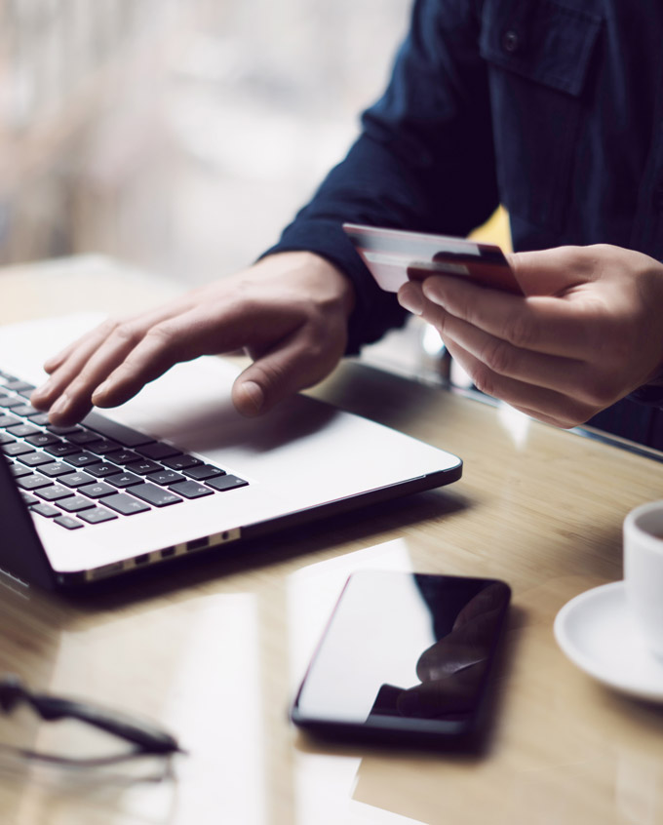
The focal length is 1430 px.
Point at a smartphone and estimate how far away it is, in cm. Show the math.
Location: (406, 660)
Edge pixels: (294, 723), (509, 602)
Apparent span = √((509 - 294)² + (723 - 602)²) = 247 px
Actual span ≈ 10.0 cm
Distance from the camera = focal length · actual span / apparent span = 1430 · 10.0 / 247 = 57.9 cm
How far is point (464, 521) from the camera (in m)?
0.720
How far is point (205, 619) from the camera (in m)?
0.626
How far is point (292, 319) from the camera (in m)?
0.847
